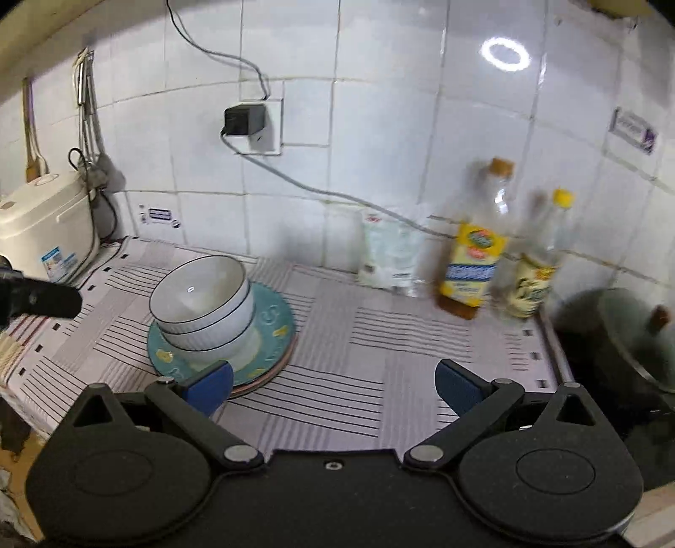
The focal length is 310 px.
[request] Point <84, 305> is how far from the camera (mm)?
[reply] 456 mm.
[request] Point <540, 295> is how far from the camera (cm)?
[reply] 43.4 cm.
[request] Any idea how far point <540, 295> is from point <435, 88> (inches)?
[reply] 14.3 in.
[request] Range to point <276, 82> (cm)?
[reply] 39.9 cm.
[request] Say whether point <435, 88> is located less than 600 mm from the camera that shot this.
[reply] Yes.
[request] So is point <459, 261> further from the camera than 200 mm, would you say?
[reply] Yes.
